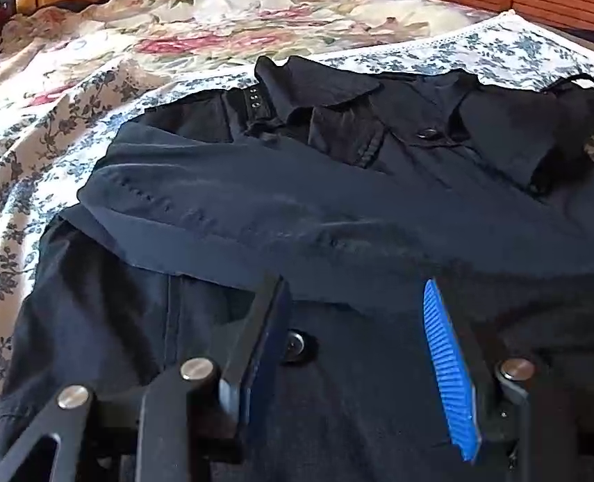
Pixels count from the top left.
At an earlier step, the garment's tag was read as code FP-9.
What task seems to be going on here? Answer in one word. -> Folding
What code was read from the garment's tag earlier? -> The code read from the tag was FP-9.
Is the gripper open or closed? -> The gripper is open.
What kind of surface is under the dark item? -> It is lying on floral-patterned fabric that looks like bedding.
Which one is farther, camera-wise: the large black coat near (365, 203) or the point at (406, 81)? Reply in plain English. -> Comparing the point at (406, 81) and the large black coat near (365, 203), the more distant object is the point at (406, 81).
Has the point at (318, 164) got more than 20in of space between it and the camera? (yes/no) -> No
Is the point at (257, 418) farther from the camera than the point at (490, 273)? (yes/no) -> No
